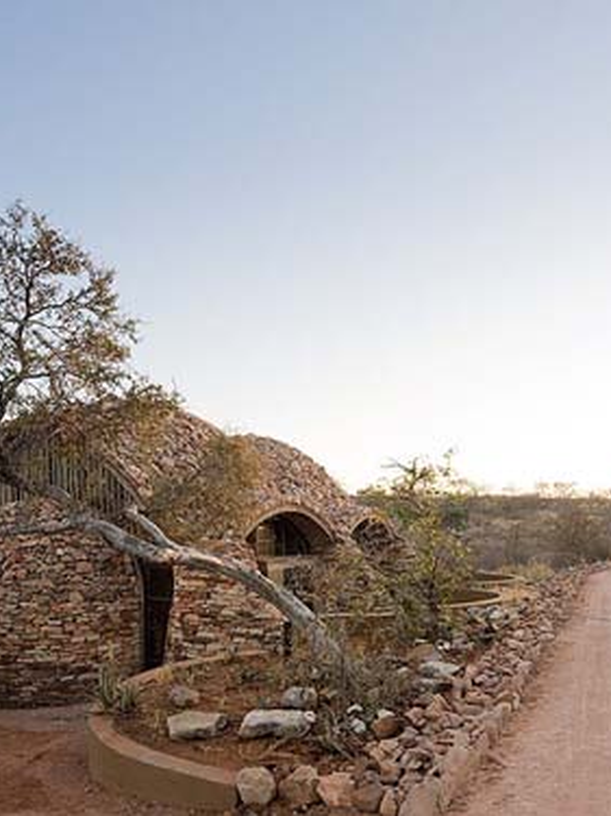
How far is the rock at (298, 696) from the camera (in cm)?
702.3
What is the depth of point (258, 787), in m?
5.645
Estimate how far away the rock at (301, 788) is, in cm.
556.2
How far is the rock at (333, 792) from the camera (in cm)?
543.2
